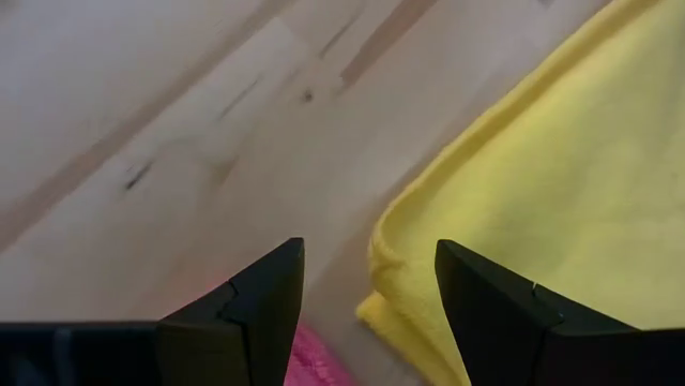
If you stood in front of the camera looking at it, would the yellow towel at (552, 189) be on your left?
[1] yes
[2] no
1
If the robot shifts sideways to the camera's left, does it go toward or away from the yellow towel at (552, 189)?
[1] toward
[2] away from
2
